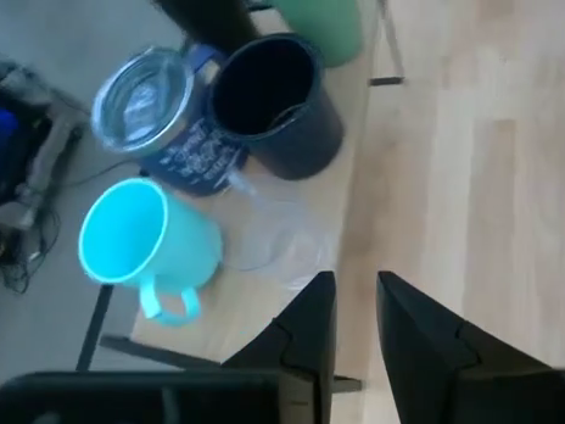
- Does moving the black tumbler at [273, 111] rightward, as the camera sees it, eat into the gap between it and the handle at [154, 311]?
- no
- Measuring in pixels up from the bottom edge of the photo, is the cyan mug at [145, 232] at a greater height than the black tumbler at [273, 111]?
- no
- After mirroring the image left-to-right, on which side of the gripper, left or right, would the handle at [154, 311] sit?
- right
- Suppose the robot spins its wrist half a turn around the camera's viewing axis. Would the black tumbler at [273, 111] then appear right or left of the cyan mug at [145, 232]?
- left
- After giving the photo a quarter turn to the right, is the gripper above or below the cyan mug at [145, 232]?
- below
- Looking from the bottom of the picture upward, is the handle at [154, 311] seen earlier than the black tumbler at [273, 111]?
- yes
